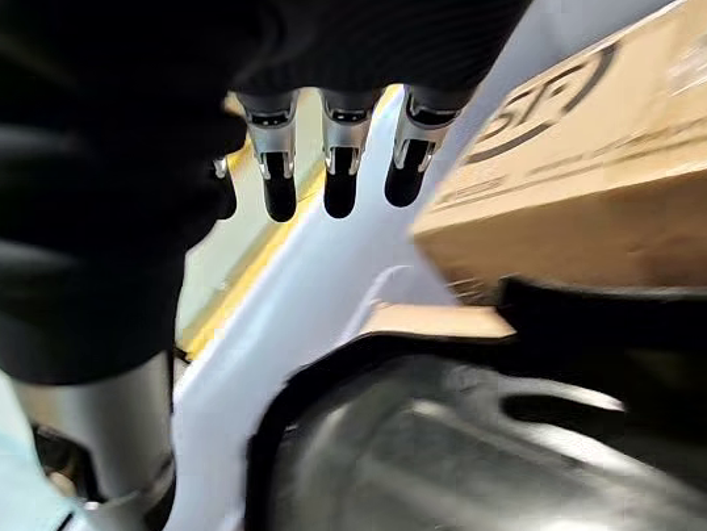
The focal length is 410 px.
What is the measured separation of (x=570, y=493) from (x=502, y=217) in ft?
0.340

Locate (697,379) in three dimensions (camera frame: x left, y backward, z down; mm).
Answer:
(-85, -112, 29)

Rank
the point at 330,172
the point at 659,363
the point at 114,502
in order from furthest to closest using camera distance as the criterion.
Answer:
the point at 330,172
the point at 659,363
the point at 114,502

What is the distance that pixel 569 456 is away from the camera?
11.7cm

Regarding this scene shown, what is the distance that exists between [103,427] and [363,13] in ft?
0.260

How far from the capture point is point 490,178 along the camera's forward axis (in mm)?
203

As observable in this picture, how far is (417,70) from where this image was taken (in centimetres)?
8.8

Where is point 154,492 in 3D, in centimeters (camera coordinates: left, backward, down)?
(3.7, -7.2, 4.2)

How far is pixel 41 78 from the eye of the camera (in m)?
0.041

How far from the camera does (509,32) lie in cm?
8.4

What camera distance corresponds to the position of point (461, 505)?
0.402 ft

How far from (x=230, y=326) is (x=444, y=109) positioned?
17.6 cm

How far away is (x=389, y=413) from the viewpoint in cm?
16.0

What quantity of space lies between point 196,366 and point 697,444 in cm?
21.3

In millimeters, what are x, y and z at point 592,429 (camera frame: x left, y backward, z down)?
(-65, -120, 45)

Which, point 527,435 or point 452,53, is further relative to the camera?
point 527,435

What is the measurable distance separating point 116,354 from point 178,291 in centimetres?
1.3

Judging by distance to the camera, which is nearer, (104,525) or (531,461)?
(104,525)

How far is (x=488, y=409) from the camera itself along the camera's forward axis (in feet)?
0.460

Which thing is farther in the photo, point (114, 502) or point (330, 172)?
point (330, 172)

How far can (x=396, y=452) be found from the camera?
5.77 inches

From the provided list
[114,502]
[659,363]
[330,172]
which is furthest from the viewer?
[330,172]
